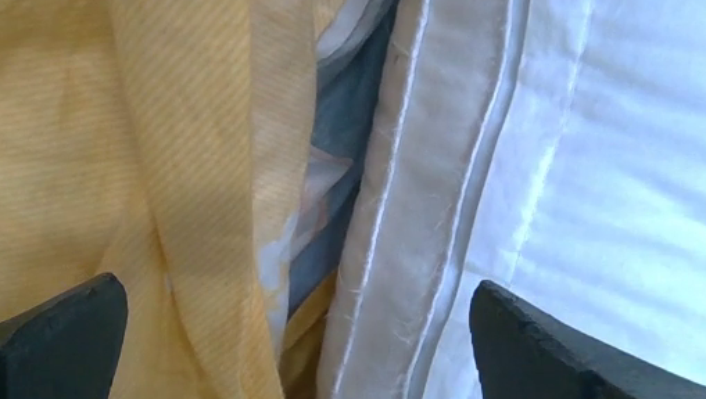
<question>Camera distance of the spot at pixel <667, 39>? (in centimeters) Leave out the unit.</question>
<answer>20.4</answer>
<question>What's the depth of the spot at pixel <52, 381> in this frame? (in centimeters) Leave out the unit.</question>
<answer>10.4</answer>
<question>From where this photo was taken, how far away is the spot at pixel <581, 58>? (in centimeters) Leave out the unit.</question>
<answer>20.3</answer>
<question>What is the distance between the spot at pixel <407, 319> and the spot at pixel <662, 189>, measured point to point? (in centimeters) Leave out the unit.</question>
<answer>10.3</answer>
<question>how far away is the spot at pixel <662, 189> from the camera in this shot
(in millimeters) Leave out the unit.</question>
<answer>219</answer>
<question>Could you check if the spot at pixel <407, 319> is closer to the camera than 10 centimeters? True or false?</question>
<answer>false</answer>
